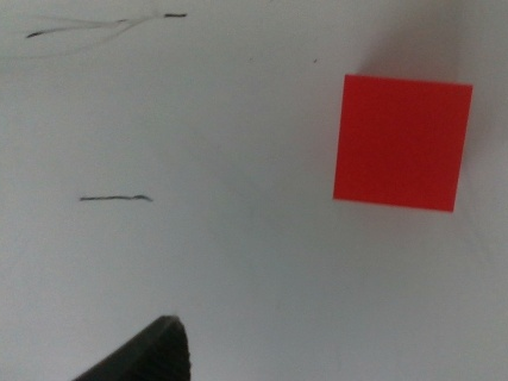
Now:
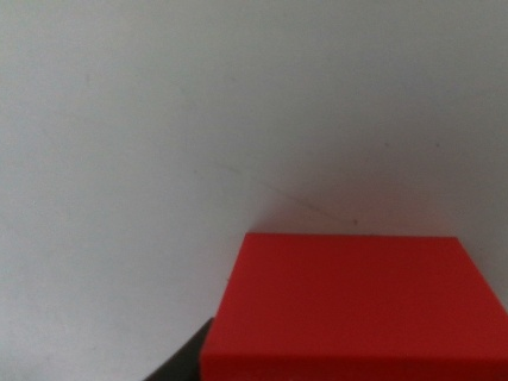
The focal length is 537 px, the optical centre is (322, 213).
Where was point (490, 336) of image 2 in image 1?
on the gripper
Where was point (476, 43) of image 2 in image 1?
out of view
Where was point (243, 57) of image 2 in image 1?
out of view
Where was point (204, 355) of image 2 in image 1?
on the gripper
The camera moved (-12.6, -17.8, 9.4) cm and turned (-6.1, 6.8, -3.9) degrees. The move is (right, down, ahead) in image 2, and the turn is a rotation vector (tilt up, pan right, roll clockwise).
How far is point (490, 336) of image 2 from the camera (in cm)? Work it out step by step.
Match in image 1: it moves with the camera, so can't triangulate
Depth ≈ 9.0 cm
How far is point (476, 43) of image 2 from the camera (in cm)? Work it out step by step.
Match in image 1: out of view, so can't triangulate
Depth ≈ 11.6 cm
